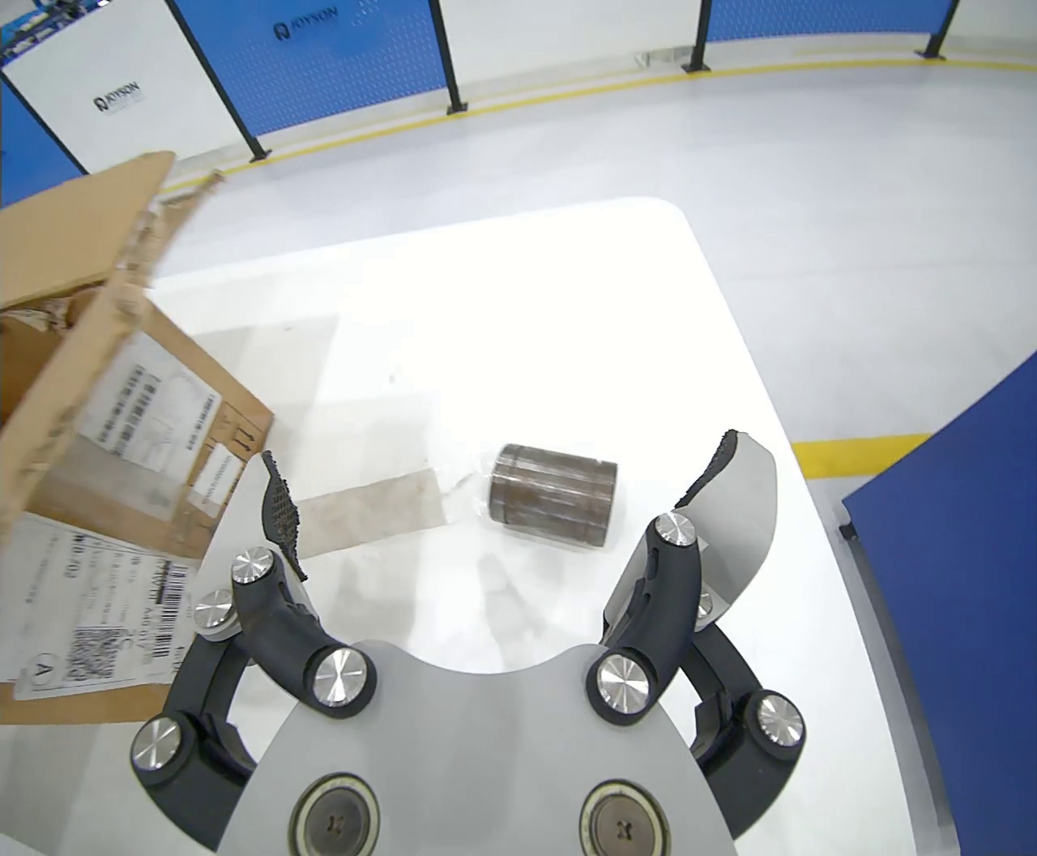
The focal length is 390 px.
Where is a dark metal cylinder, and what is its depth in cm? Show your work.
Pixel: (553, 496)
Edges: (490, 484), (612, 507)
Span in pixels = √((612 − 490)² + (507 − 484)²) = 124 px
Real span ≈ 7.2 cm
Depth = focal length × real span ÷ span in pixels = 390 × 7.2 ÷ 124 = 22.6 cm
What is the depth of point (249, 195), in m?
2.247
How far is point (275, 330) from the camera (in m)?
0.432
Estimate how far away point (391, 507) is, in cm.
29.7
